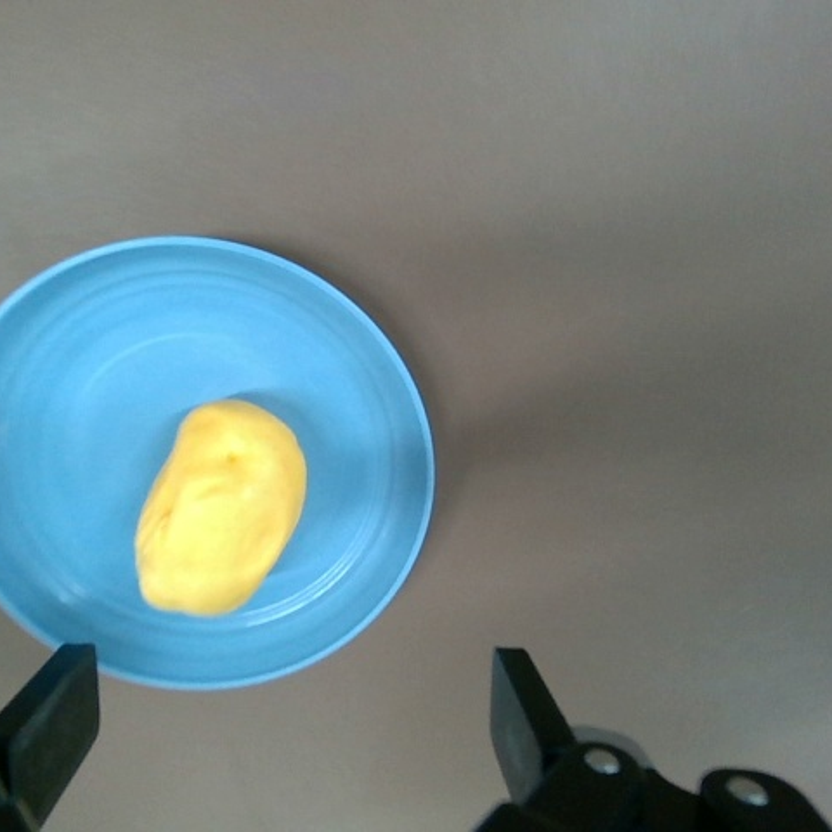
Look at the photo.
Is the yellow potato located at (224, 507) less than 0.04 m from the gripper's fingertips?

No.

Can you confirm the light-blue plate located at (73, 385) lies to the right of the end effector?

No.

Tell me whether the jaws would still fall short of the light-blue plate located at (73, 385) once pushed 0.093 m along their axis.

Yes.

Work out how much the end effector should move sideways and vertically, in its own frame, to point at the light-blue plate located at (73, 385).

Left: 0.102 m, then up: 0.060 m.

